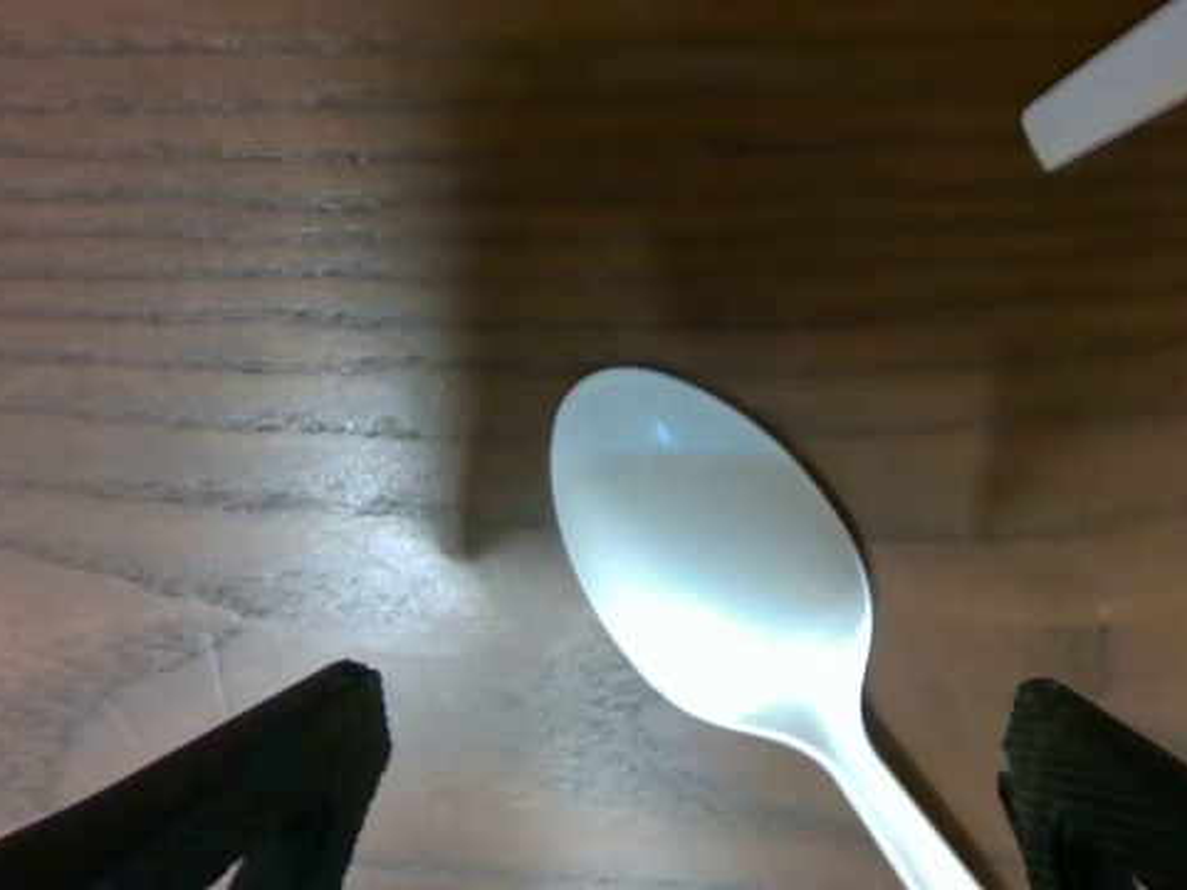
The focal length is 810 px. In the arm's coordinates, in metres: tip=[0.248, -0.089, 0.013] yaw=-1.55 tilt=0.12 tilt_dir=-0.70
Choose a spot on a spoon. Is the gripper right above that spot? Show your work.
Spoon: pixel (715, 564)
Going straight down, the gripper lands at: (675, 619)
Error right in the picture ≈ 0.006 m
Error up in the picture ≈ 0.009 m
Picture right, in the arm's axes = (cos(yaw), sin(yaw)) = (cos(-1.55), sin(-1.55)) = (0.021, -1.000)
Picture up, in the arm's axes = (-sin(yaw), cos(yaw)) = (1.000, 0.021)
Move = error right × picture right + error up × picture up = 0.006 × (0.021, -1.000) + 0.009 × (1.000, 0.021) = (0.009, -0.006) m
New position = tip + move = (0.248, -0.089) + (0.009, -0.006) = (0.257, -0.095) m
Distance to move = √(0.009² + (-0.006)²) = 0.011 m
Lined up (within 0.02 m)? 0.011 < 0.02, so yes
